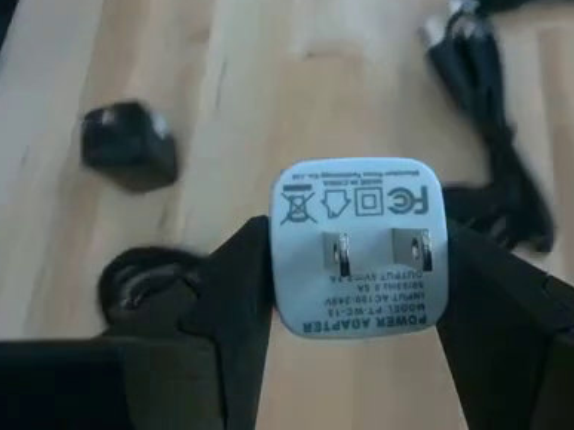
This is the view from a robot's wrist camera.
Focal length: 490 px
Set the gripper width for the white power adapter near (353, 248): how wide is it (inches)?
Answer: It measures about 1.3 inches.
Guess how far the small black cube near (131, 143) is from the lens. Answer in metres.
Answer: The depth is 0.215 metres.
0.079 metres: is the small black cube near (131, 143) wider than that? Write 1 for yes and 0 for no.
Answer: 0
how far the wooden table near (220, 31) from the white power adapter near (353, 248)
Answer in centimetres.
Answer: Around 22.2 centimetres.
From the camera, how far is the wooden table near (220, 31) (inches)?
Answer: 11.0 inches.
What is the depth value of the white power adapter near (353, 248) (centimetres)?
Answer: 8.6 centimetres.
